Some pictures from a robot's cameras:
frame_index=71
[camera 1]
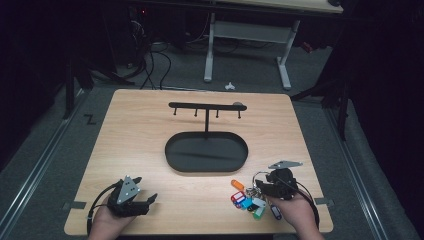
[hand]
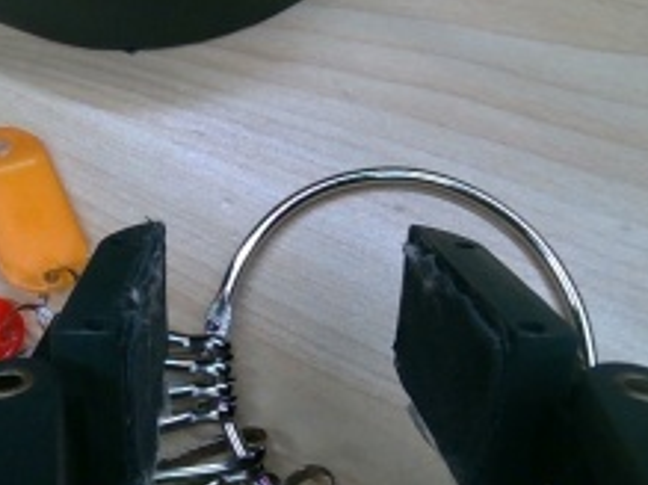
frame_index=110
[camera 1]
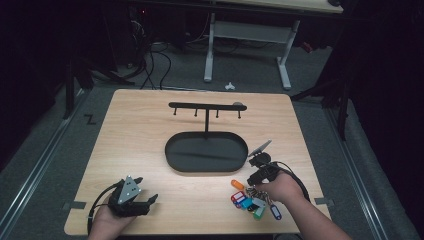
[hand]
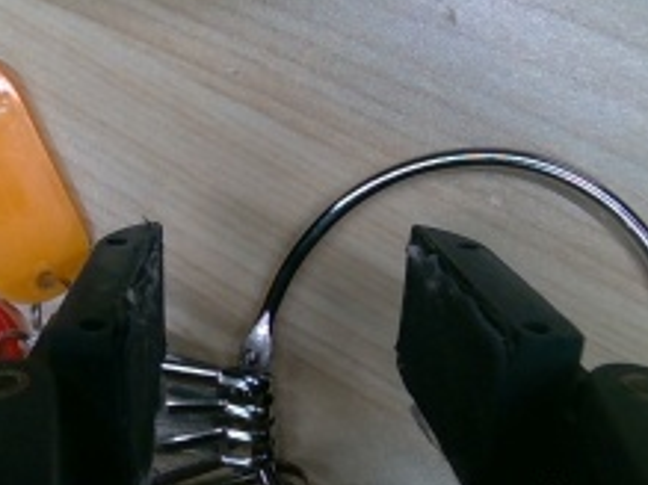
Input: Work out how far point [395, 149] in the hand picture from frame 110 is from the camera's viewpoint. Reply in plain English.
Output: I'd estimate 0.123 metres.
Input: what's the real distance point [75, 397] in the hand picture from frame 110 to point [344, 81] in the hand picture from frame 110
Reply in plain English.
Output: About 0.077 metres.
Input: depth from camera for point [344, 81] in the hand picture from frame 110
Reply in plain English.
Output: The depth is 0.121 metres.
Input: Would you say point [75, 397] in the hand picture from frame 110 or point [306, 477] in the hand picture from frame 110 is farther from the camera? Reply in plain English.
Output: Point [306, 477] in the hand picture from frame 110, I'd say.
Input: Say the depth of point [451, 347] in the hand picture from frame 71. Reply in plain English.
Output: Depth: 0.087 metres.
